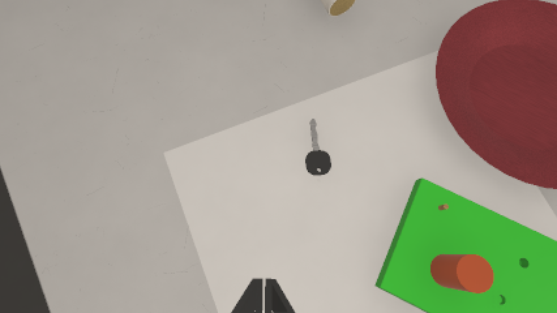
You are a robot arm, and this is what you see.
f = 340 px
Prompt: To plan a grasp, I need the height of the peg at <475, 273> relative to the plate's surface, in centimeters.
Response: ~3.9 centimeters

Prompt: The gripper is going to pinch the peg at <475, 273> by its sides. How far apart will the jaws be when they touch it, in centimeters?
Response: ~2.7 centimeters

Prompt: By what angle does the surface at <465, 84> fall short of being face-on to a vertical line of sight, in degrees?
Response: ~20°

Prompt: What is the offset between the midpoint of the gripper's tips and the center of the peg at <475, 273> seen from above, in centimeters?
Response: ~15.7 centimeters

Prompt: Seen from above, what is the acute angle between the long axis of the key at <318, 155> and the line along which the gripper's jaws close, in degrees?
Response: ~85°

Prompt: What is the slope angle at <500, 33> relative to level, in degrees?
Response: ~22°

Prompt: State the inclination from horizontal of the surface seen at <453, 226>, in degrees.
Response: ~0°

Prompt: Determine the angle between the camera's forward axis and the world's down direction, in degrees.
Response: ~16°

